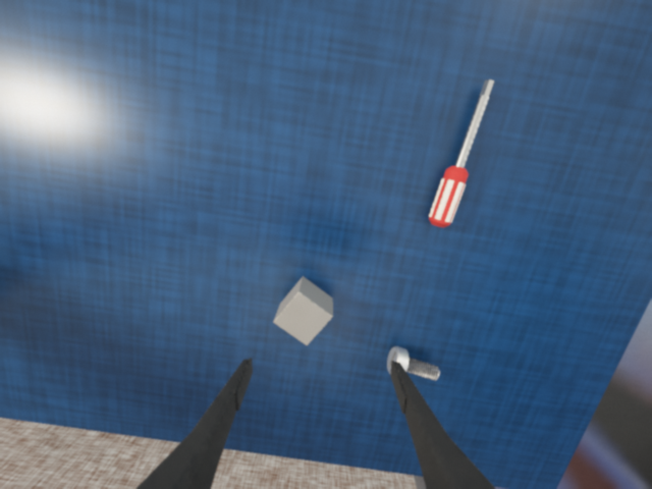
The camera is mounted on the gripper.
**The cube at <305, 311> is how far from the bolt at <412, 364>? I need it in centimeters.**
~10.5 cm

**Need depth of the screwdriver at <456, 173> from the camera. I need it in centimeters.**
19.1 cm from the camera.

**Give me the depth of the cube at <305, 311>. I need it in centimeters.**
20.1 cm, roughly.

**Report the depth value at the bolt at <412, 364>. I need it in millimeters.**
It's roughly 231 mm from the lens.

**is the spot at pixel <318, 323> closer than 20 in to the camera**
Yes.

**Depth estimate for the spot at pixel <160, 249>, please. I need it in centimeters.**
The camera is 22.4 cm from the spot at pixel <160, 249>.

